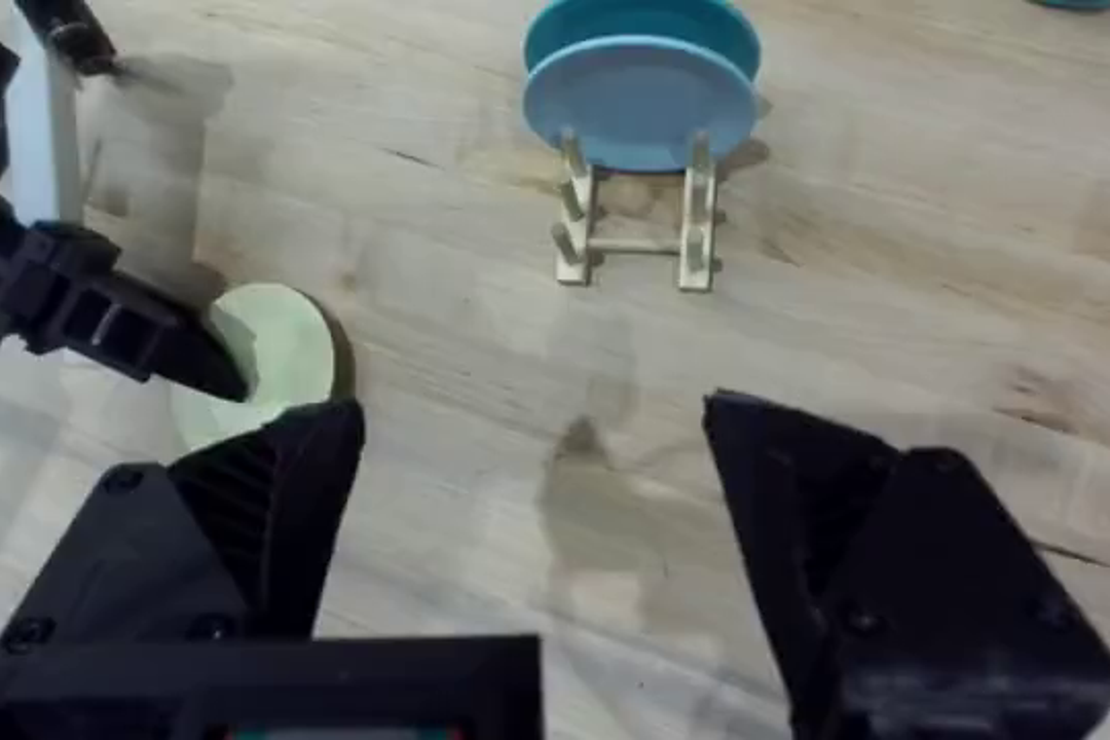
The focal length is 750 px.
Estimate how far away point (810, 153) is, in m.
0.415
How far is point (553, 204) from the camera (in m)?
0.440
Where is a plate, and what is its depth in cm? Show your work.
Position in the image: (640, 91)
Opposite edges: (525, 103), (755, 103)
Size in the image = 755 − 525 = 230 px
Actual size ≈ 10.8 cm
Depth = focal length × actual size / size in the image = 750 × 10.8 / 230 = 35.2 cm
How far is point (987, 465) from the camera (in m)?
0.384
